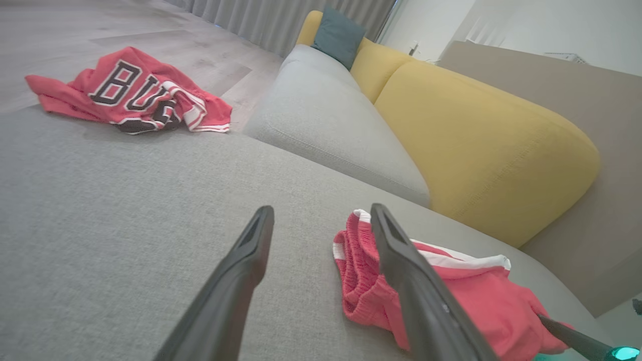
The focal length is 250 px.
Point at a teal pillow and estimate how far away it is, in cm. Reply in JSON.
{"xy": [339, 33], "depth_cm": 237.8}
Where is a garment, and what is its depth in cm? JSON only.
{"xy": [134, 94], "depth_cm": 27.8}
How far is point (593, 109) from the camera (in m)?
0.706
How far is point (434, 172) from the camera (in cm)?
80.7
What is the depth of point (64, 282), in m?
0.148
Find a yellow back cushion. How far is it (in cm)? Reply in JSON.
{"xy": [507, 161], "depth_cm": 60.7}
